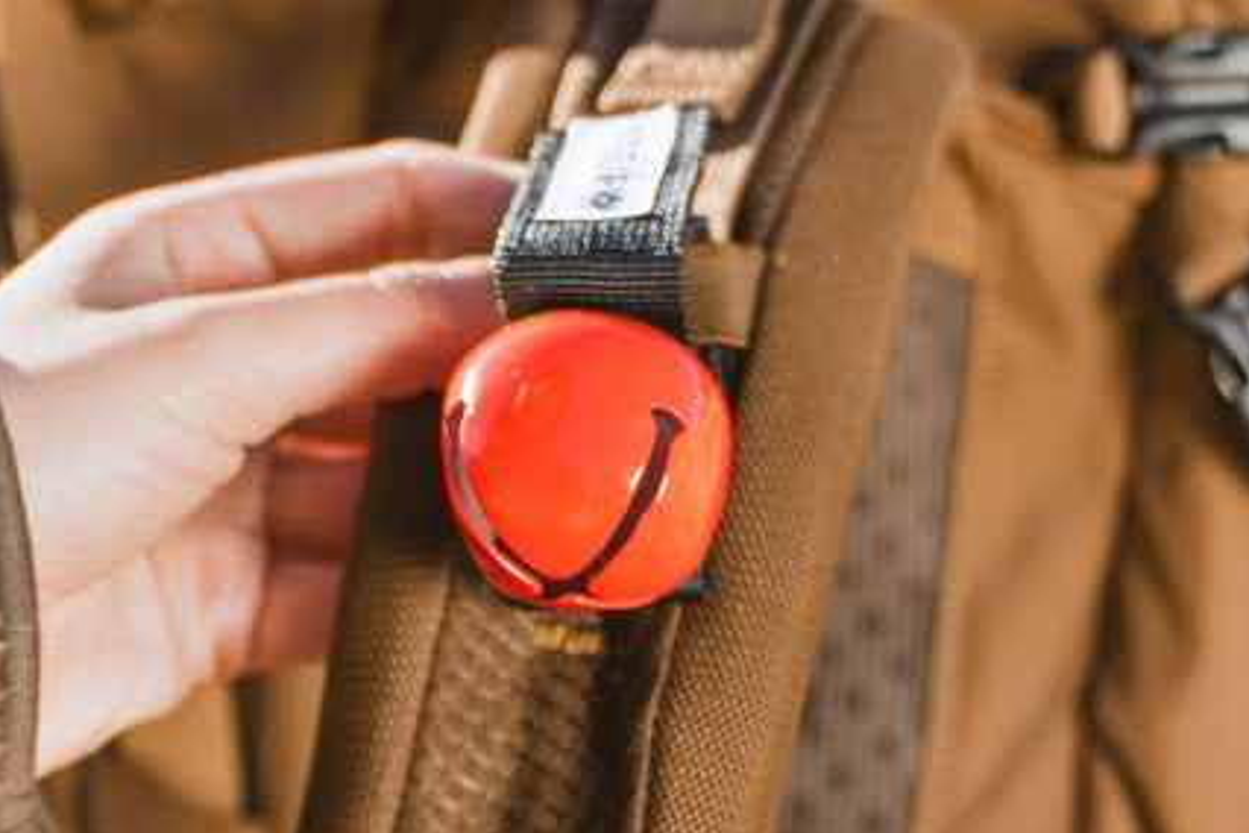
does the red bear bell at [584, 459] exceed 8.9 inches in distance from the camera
Yes
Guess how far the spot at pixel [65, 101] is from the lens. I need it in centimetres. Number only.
49.2
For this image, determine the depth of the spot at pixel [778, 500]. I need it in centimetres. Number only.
40.2
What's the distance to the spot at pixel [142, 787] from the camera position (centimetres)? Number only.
50.2
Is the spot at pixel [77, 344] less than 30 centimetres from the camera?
No
